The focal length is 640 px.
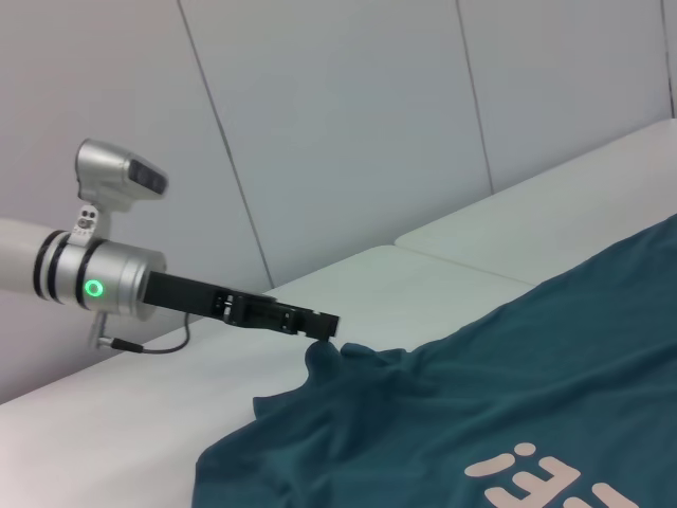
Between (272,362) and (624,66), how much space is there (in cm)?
79.6

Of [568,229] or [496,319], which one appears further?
[568,229]

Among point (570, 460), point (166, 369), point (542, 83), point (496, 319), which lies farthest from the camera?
point (542, 83)

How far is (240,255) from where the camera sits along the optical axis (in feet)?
2.989

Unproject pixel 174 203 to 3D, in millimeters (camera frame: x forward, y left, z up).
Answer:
(859, 228, 71)

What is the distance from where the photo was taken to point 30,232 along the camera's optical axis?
1.587ft

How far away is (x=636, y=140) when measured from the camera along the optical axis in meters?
1.064

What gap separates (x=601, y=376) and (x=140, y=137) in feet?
2.024

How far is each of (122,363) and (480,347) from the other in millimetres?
460

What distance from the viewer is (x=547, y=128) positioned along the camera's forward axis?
41.37 inches

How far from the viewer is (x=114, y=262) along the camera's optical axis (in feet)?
1.586

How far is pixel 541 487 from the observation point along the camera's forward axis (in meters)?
0.392

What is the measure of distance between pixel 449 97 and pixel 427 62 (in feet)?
0.207

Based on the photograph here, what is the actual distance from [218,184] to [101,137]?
157 mm

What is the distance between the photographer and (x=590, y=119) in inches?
42.47

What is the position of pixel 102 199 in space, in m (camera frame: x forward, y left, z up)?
(0.496, 0.186, 0.044)

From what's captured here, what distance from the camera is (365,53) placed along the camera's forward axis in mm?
904

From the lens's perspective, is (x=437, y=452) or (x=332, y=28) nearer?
(x=437, y=452)

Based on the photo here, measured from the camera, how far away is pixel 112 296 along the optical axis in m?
0.480

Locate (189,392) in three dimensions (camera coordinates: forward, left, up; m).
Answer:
(0.666, 0.160, -0.140)

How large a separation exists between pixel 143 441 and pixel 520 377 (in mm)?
344

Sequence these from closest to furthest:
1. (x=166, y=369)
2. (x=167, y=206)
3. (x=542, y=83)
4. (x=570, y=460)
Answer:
(x=570, y=460)
(x=166, y=369)
(x=167, y=206)
(x=542, y=83)

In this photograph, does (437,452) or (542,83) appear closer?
(437,452)
